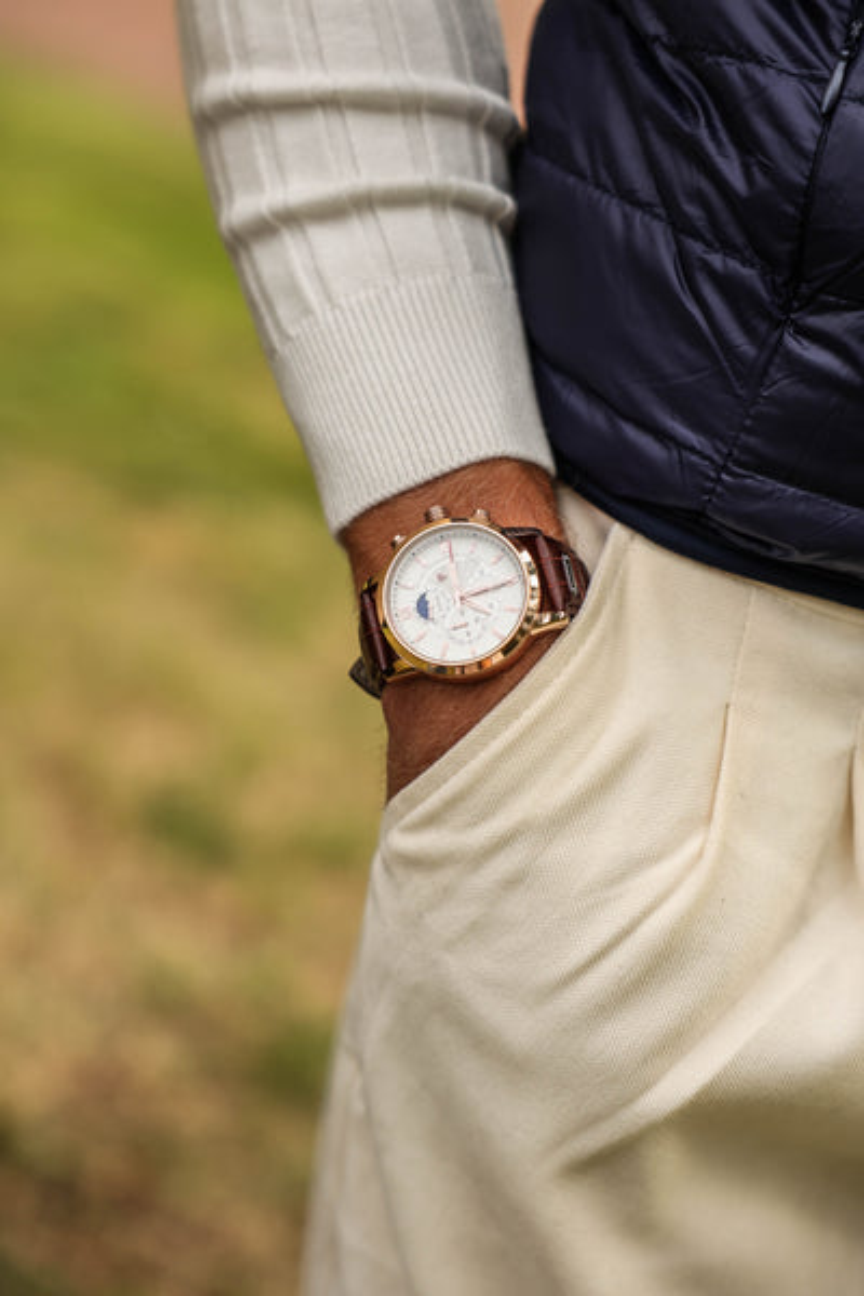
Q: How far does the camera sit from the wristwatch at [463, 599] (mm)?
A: The wristwatch at [463, 599] sits about 563 mm away.
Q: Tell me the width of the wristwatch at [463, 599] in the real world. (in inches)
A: 1.7 in
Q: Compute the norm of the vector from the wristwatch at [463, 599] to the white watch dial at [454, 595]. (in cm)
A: That's roughly 0.3 cm.
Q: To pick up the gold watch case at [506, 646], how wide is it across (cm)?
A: Looks like 4.1 cm.
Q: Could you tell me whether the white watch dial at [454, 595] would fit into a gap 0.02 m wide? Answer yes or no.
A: No
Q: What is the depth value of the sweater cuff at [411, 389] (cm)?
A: About 56.8 cm from the camera.
